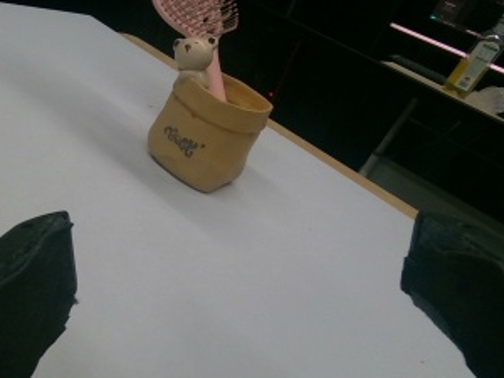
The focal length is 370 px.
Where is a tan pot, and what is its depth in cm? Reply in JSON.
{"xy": [204, 133], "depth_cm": 27.0}
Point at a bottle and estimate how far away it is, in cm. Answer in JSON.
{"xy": [472, 66], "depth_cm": 107.5}
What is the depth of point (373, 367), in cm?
21.0
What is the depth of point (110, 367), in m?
0.157
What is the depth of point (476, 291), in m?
0.067
